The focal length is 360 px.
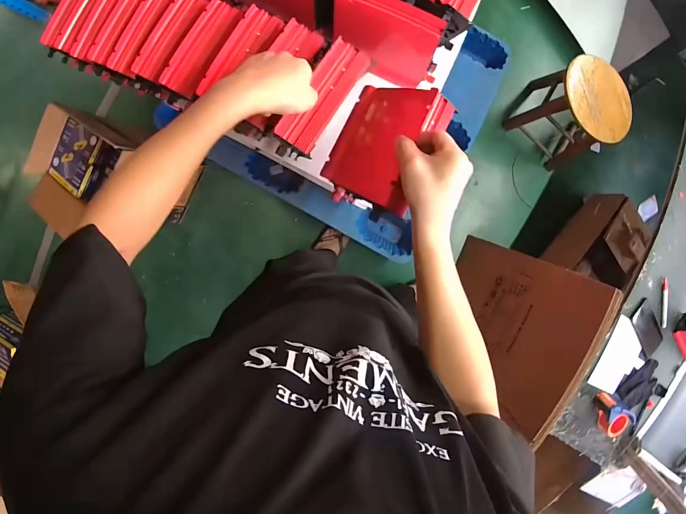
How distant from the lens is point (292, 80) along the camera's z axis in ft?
1.25

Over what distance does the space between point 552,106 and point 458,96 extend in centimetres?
39.3

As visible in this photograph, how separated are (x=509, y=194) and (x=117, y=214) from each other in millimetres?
1498

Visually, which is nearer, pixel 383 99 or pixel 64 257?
pixel 64 257

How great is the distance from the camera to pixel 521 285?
1.06 meters

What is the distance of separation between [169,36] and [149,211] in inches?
13.33

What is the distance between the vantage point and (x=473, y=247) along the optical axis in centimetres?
147.8

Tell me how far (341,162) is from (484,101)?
1.02 m

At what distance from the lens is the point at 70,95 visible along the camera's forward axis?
4.781ft

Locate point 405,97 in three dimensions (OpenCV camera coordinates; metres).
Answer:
(0.109, -0.257, 0.548)

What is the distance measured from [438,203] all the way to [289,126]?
0.22m

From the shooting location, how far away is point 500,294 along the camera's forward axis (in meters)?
1.13

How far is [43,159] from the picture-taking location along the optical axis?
987 mm

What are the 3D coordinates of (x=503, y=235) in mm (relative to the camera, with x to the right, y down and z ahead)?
(710, -83, 1483)

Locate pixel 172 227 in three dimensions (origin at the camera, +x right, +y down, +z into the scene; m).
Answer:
(-0.767, -0.129, 1.506)

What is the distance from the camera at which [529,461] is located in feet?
1.07

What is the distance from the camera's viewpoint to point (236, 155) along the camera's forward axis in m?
1.35

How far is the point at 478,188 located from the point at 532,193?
26.3 cm

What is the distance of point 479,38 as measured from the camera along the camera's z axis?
1.22 meters
